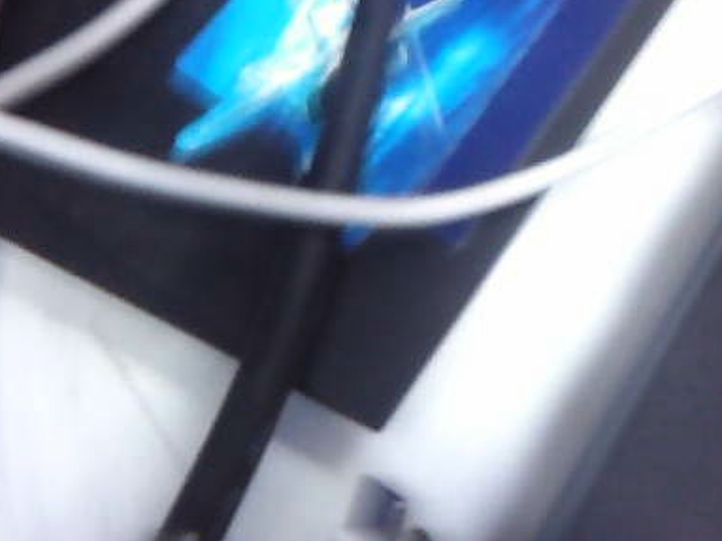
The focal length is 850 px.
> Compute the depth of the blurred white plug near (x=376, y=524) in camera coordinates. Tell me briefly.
Looks like 12.1 centimetres.
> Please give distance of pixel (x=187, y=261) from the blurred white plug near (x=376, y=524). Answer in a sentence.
It's about 4.9 centimetres.
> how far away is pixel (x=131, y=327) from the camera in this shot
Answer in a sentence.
It's about 13.7 centimetres away.
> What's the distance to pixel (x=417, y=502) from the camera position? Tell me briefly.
Roughly 12.2 centimetres.
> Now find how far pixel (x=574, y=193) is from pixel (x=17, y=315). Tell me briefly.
Estimated: 9.1 centimetres.
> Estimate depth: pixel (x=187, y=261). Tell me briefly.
About 13.5 centimetres from the camera.
